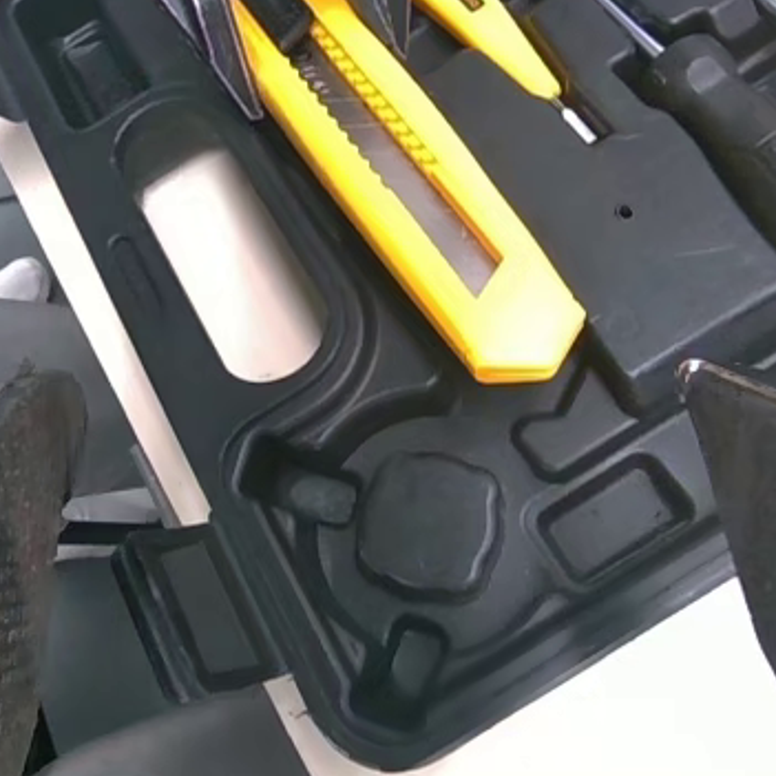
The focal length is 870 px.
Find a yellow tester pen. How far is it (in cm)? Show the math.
Position in the image: (363, 124)
Edge pixels: (340, 207), (450, 125)
Size in the image = √((450 - 340)² + (207 - 125)²) = 137 px
Physical size ≈ 3.0 cm
Distance = focal length · physical size / size in the image = 870 · 3.0 / 137 = 19.1 cm
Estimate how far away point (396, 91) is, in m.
0.195
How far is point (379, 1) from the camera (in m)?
0.200
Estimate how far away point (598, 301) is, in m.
0.166
